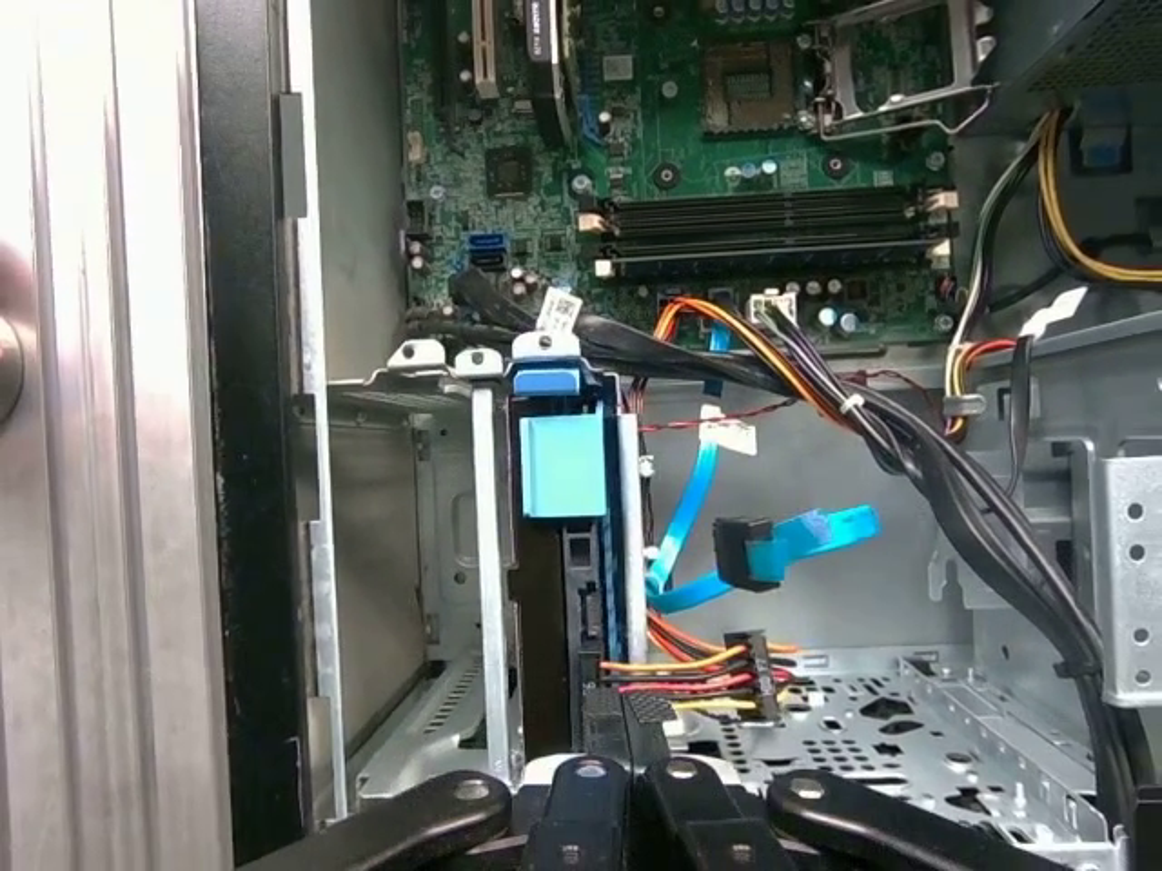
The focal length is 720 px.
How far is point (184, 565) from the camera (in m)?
0.359
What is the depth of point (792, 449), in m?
0.338
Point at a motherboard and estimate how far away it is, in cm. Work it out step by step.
Position in the image: (623, 153)
Opposite edges: (405, 176), (948, 176)
Size in pixels = 948 − 405 = 543 px
Physical size ≈ 24.3 cm
Distance = focal length × physical size ÷ size in pixels = 720 × 24.3 ÷ 543 = 32.2 cm
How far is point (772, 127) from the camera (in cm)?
31.8
